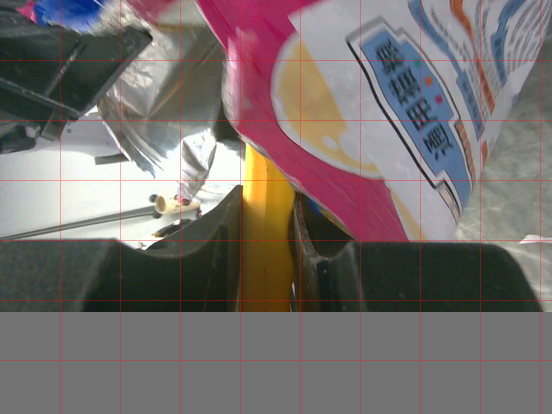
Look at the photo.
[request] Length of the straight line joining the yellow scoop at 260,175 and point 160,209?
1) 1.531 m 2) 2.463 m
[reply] 2
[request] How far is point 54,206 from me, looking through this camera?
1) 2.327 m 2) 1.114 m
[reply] 1
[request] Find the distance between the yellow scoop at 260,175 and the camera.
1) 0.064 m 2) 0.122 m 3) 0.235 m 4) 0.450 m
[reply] 2
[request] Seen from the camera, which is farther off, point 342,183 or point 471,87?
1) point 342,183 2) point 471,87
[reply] 2
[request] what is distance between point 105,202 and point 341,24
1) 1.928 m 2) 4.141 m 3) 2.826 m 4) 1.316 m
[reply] 3
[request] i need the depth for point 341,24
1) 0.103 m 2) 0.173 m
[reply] 1
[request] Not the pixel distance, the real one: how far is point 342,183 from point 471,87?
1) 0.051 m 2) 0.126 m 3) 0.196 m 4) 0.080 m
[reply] 4
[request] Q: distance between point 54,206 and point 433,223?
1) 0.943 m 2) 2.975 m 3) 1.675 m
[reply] 2
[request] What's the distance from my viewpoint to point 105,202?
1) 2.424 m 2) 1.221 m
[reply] 1
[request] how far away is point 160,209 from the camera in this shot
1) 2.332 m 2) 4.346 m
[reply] 1
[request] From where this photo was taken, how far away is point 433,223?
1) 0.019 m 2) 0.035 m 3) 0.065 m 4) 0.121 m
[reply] 4
